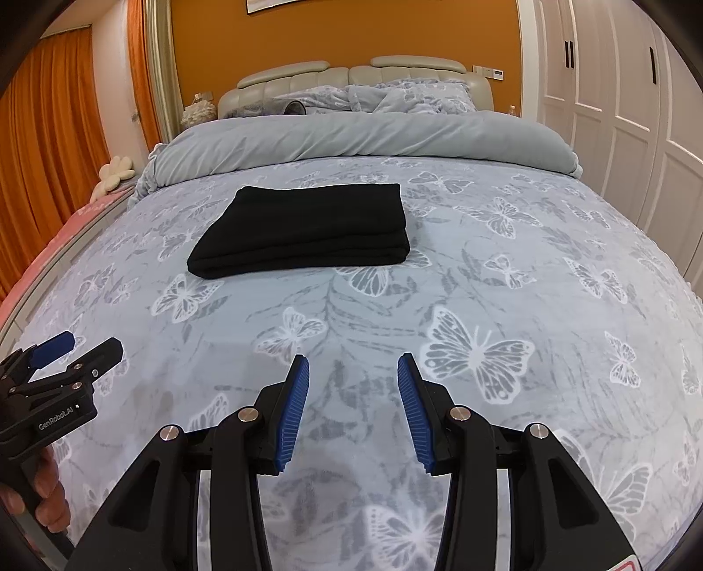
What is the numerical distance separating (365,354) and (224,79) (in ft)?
7.678

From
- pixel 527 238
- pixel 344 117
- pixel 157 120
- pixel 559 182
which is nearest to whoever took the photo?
pixel 527 238

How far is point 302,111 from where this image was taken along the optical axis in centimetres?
109.5

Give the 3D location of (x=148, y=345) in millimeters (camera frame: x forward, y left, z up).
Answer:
(270, 257, -62)

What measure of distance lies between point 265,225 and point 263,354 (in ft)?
0.647

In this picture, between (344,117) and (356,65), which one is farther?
(356,65)

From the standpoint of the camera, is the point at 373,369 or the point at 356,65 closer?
the point at 373,369

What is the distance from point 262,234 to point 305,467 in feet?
0.940

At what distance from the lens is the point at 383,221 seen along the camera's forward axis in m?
0.329

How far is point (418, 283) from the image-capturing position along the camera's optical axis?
1.021ft

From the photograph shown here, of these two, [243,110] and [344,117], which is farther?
[243,110]

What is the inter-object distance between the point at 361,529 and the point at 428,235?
0.371 m

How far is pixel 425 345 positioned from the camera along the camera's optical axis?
0.808 ft

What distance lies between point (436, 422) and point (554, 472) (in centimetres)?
4.2

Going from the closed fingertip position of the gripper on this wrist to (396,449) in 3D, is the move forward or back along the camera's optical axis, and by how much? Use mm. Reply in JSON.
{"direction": "forward", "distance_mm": 48}

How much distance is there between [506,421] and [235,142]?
1.084m

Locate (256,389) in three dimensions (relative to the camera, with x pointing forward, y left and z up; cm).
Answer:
(22.4, 8.6, -8.4)

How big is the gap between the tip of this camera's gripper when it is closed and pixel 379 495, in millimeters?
106

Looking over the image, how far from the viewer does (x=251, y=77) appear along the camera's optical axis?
52.75 inches

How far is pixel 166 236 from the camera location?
0.504 meters

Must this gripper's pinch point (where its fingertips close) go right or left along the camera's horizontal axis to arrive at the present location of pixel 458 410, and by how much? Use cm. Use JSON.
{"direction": "right", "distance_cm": 3.2}

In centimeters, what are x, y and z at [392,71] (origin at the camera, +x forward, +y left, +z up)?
(126.4, -24.8, 139.4)

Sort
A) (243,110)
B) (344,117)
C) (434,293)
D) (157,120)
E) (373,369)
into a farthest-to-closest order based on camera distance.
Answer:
(157,120)
(243,110)
(344,117)
(434,293)
(373,369)

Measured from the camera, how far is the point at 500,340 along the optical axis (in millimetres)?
239

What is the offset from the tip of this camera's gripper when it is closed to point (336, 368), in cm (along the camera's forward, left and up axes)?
(10.7, 1.5, -2.8)

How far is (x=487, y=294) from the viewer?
287mm

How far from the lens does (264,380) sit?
0.758 feet
